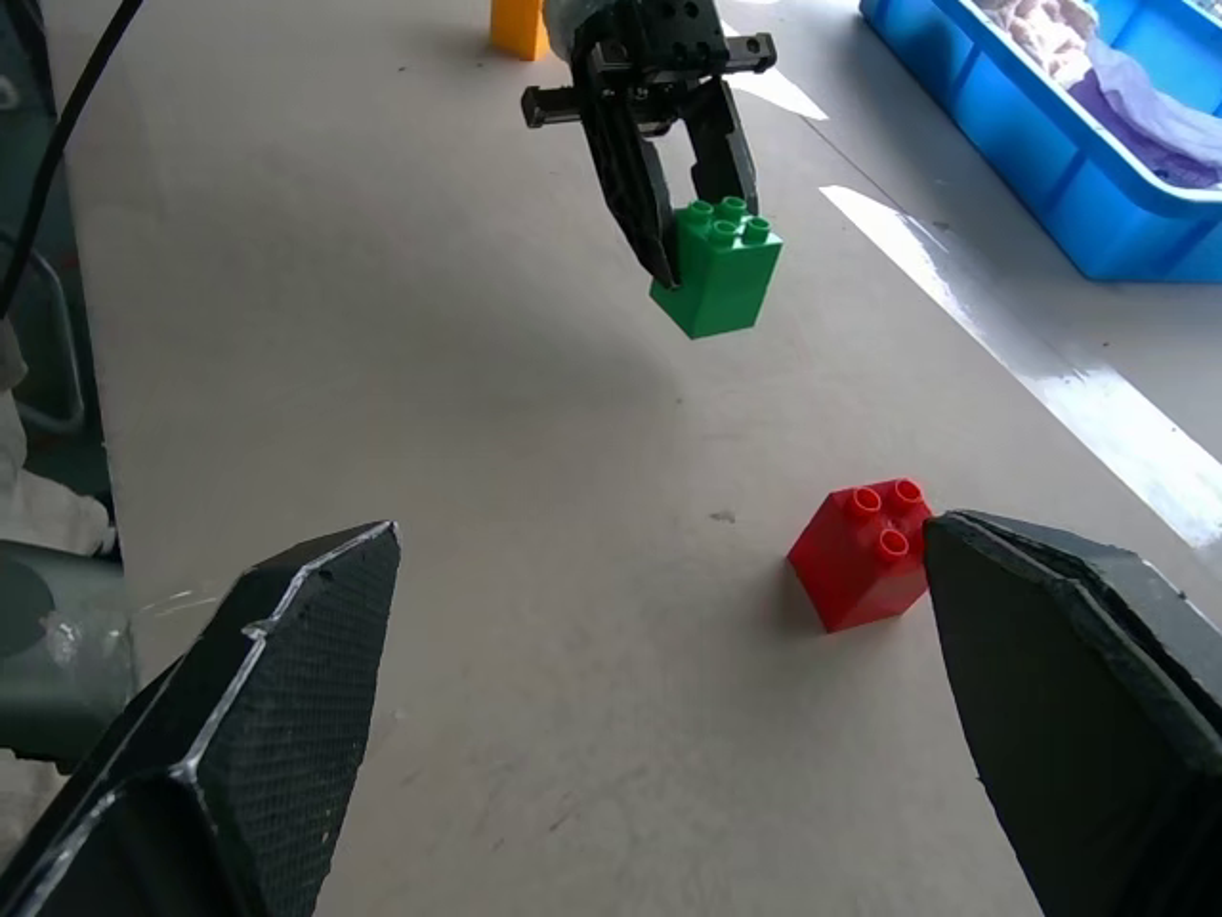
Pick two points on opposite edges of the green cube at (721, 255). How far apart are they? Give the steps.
Actual size ≈ 5.1 cm
Edges: (692, 337), (741, 201)
Size in the image = √((741 − 692)² + (337 − 201)²) = 145 px
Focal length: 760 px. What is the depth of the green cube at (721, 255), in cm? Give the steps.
Depth = focal length × actual size ÷ size in the image = 760 × 5.1 ÷ 145 = 26.7 cm
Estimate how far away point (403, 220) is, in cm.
32.3
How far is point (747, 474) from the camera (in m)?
0.27
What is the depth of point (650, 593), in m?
0.23
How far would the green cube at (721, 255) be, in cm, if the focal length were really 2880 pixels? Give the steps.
Depth = focal length × actual size ÷ size in the image = 2880 × 5.1 ÷ 145 = 101.3 cm
